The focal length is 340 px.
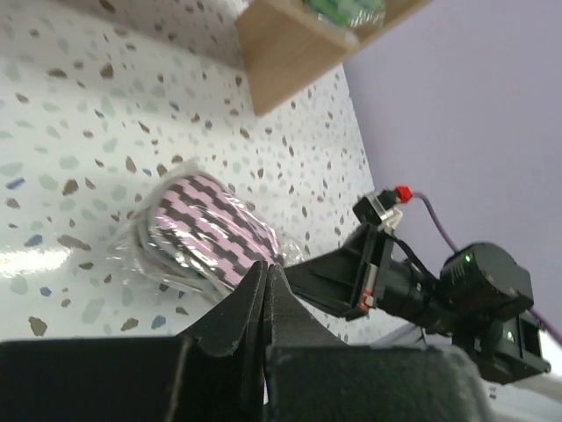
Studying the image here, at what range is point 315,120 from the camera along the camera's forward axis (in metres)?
0.74

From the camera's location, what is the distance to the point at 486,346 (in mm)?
345

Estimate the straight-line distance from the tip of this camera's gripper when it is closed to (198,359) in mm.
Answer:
108

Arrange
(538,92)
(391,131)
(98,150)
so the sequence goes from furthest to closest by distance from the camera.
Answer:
(391,131)
(538,92)
(98,150)

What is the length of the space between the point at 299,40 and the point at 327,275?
0.38 meters

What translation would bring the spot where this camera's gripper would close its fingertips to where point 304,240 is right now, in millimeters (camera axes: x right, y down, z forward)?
(39, 22, 458)

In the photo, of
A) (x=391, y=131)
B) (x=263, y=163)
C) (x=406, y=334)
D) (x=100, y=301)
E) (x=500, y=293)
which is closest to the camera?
(x=500, y=293)

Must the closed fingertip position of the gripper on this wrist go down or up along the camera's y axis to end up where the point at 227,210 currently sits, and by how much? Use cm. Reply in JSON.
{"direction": "up", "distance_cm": 2.7}

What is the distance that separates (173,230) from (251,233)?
0.08 meters

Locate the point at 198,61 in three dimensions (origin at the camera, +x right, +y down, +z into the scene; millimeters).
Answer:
(-140, -240, 537)

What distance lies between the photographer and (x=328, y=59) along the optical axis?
49.7 centimetres

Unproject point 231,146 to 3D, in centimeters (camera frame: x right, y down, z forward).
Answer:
(-8.7, -10.6, 54.0)

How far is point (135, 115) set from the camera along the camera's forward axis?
0.43 metres

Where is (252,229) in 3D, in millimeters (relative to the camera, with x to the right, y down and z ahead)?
(-33, 15, 334)

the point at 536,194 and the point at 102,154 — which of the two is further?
the point at 536,194

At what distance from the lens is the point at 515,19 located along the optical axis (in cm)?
67.0

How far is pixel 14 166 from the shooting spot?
32.6cm

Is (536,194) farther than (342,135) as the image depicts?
No

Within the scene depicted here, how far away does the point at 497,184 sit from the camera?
69.8 cm

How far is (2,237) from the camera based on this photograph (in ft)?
1.00

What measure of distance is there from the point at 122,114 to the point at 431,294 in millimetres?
417

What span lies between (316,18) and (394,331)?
2.042ft

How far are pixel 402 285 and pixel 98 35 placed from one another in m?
0.47

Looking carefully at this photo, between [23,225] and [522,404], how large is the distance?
630mm

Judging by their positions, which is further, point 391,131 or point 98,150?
point 391,131

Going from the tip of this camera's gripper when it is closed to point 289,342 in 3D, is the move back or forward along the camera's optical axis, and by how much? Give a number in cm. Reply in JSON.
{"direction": "back", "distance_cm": 7.7}

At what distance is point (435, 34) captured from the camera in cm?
77.3
